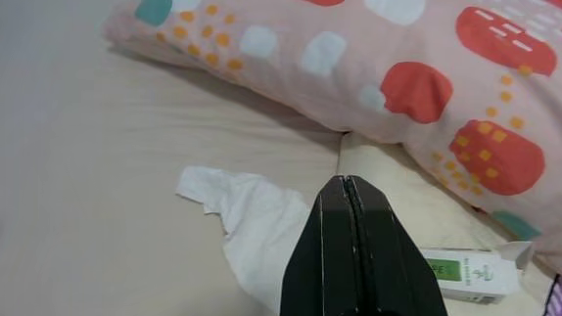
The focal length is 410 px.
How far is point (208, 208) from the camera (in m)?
0.395
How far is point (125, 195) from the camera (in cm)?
40.7
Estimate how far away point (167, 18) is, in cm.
43.8
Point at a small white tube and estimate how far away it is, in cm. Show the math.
Position in the image: (473, 272)
Opposite edges: (477, 249), (481, 303)
Size in pixels = √((481 - 477)² + (303 - 249)²) = 54 px
Physical size ≈ 4.3 cm
Depth = focal length × physical size / size in pixels = 410 × 4.3 / 54 = 32.6 cm
